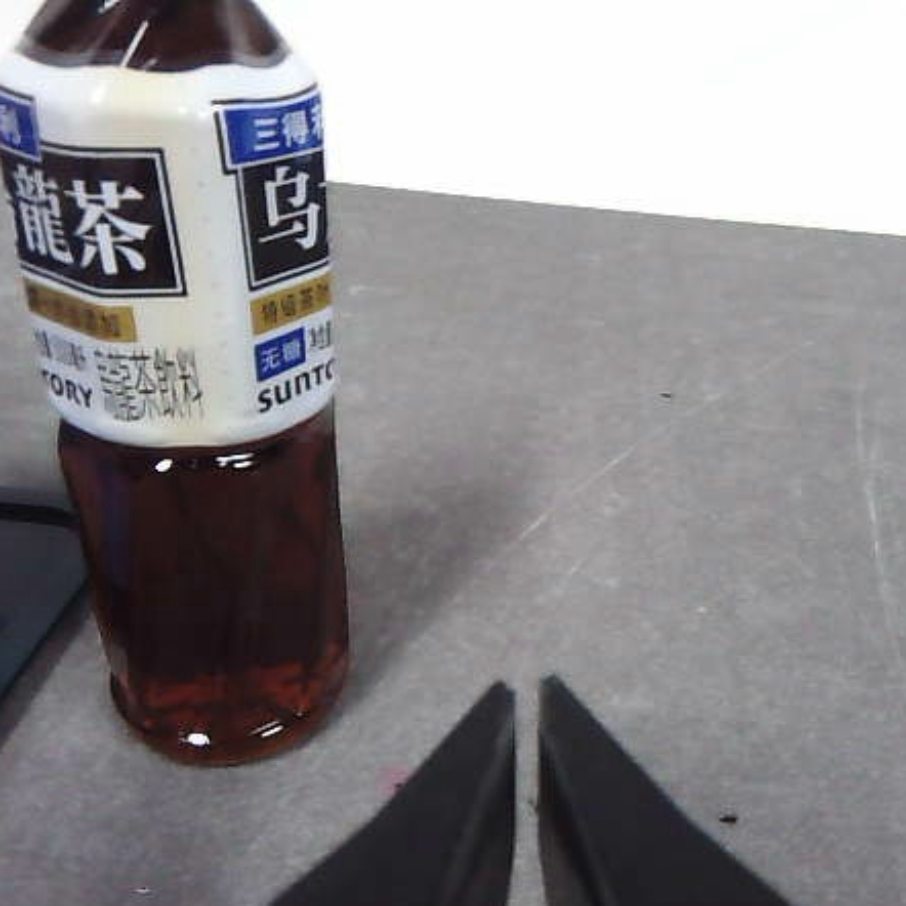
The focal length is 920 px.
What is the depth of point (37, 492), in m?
0.331
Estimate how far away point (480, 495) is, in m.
0.363
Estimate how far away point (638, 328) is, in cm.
50.8
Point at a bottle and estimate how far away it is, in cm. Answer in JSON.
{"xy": [158, 121], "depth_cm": 16.2}
